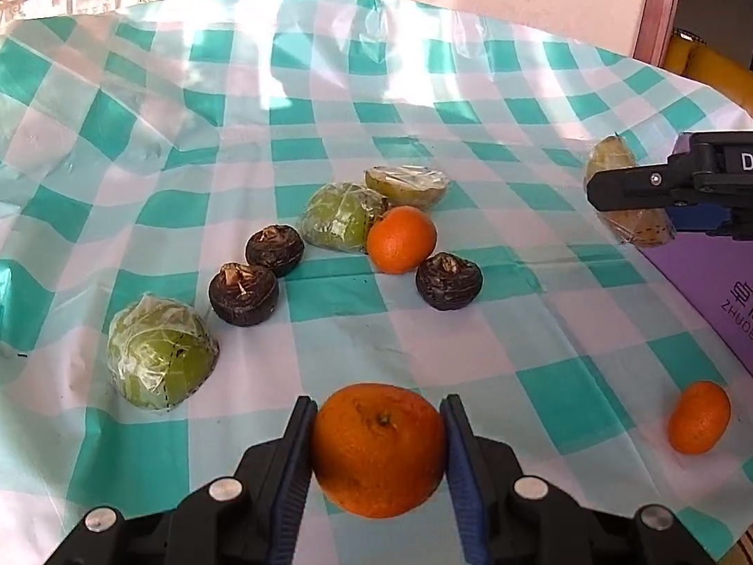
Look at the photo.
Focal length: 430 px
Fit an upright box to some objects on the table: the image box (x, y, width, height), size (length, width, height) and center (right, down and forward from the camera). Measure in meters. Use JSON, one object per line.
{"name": "dark brown dried mushroom", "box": [208, 263, 71, 64], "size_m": [0.037, 0.028, 0.025], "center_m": [-0.072, 0.009, 0.226]}

